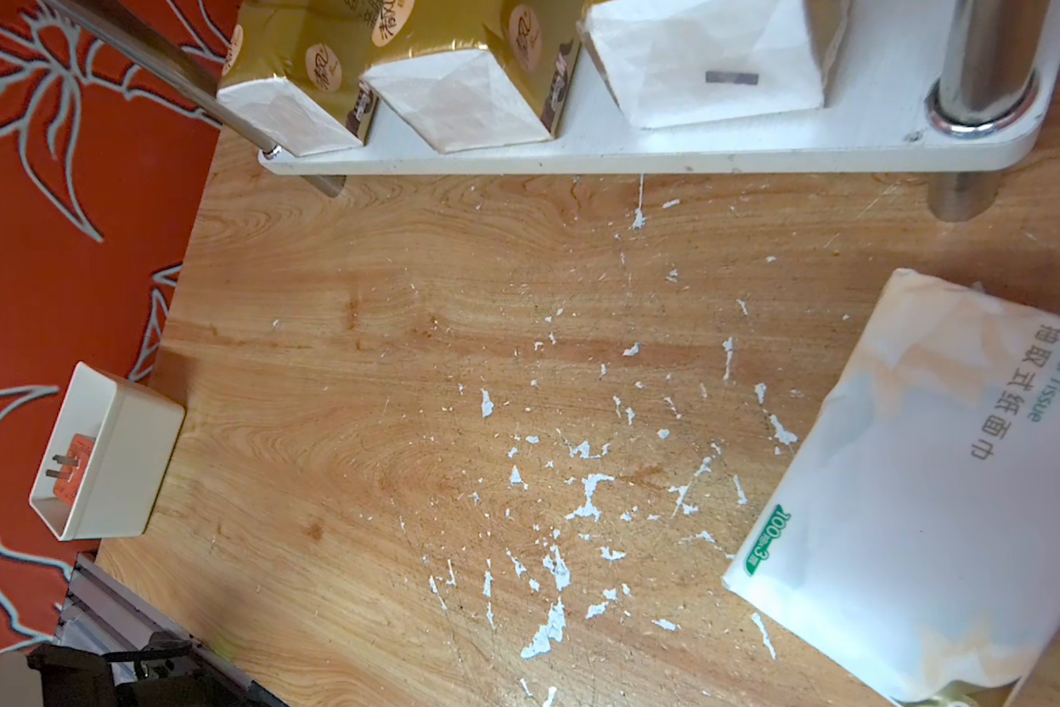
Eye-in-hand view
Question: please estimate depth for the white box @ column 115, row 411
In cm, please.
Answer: Approximately 53.8 centimetres.

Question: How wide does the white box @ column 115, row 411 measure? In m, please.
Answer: 0.123 metres

